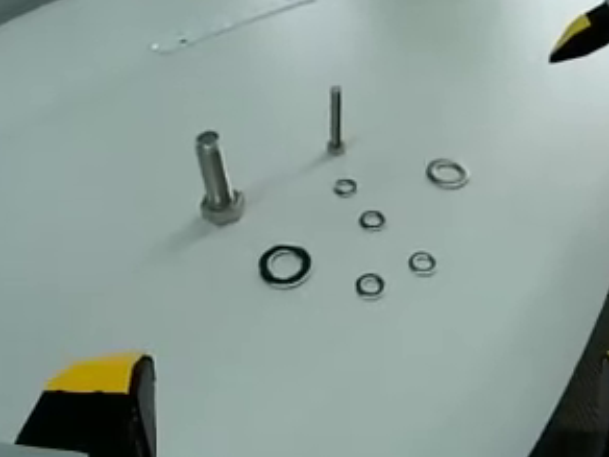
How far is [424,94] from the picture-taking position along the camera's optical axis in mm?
447

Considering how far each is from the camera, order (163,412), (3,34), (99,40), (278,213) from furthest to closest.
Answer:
(3,34)
(99,40)
(278,213)
(163,412)

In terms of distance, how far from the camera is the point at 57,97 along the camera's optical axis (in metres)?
0.483

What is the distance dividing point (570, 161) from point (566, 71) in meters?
0.221

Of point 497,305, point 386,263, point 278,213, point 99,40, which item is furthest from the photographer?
point 99,40

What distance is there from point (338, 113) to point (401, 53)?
23.5cm

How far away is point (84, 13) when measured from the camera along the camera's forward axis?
73.2 cm

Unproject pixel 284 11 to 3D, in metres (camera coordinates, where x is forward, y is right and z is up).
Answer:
(0.644, -0.039, 0.343)

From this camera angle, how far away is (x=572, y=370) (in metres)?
0.223

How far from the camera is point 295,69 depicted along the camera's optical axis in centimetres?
49.6

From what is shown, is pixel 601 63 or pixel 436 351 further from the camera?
pixel 601 63

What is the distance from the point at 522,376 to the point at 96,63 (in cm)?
61.7

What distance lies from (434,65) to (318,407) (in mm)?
429

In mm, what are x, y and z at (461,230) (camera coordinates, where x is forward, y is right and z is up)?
(309, 115, -3)

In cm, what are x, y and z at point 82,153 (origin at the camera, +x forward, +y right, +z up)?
(39.6, -22.3, 6.7)

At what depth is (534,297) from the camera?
0.263 m

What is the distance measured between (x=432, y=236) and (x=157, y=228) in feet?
0.670

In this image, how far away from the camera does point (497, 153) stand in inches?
14.60

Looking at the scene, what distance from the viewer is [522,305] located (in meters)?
0.260

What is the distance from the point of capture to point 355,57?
1.687ft

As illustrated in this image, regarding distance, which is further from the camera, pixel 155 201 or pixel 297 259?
pixel 155 201

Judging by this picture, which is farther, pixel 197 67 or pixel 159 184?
pixel 197 67

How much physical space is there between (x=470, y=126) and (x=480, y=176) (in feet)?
0.261
